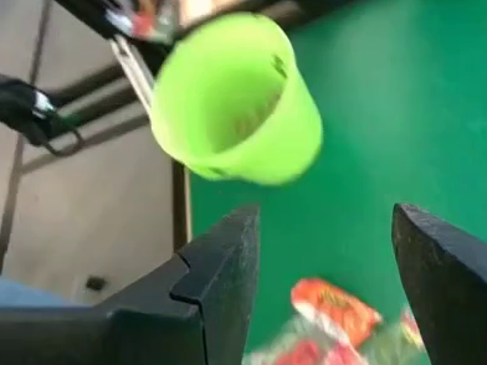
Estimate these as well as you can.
Next: overall length of the orange-wrapped candy at (341, 314).
(A) 0.138m (B) 0.077m
=> B
Test: the orange-wrapped candy at (341, 314) width greater than 0.049m?
(A) Yes (B) No
=> B
